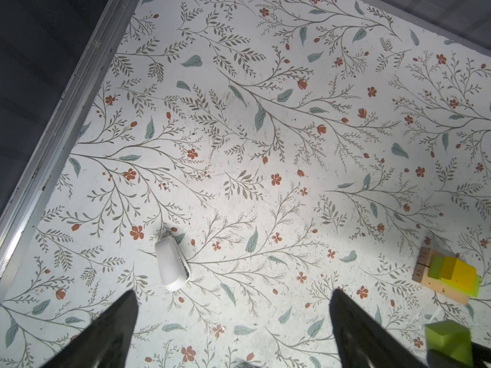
**Of left or right, which half of the picture lacks the green block at pixel x=446, y=334?**
left

**Is 'go left' good advice for getting the gripper to the yellow cube at pixel x=457, y=272, judging by the camera view?**
no

